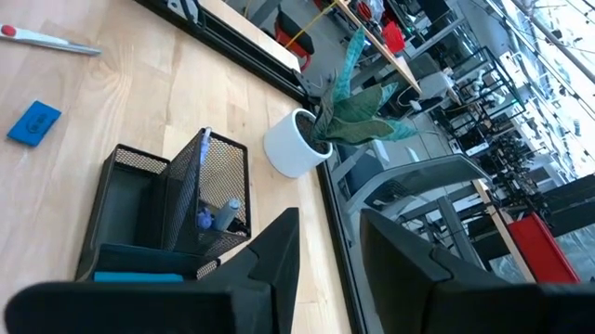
(1) Tell me the actual length of the small blue block at (32, 126).
Solution: Around 0.041 m
(2) Which sits in front relative to the camera, the potted plant or the organizer at (155, 189)?
Solution: The organizer
